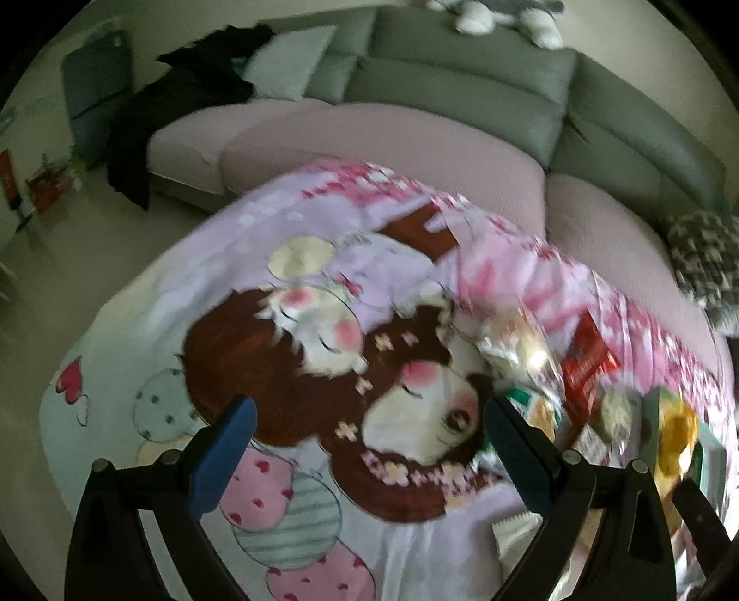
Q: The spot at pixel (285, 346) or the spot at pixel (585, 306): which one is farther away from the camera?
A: The spot at pixel (585, 306).
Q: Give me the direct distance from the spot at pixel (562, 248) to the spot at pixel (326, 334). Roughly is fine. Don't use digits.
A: Forty-two centimetres.
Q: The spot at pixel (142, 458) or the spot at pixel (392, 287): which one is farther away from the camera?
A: The spot at pixel (392, 287).
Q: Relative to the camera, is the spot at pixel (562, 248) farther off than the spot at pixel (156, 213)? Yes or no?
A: No.
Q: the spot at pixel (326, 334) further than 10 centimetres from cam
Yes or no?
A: Yes.
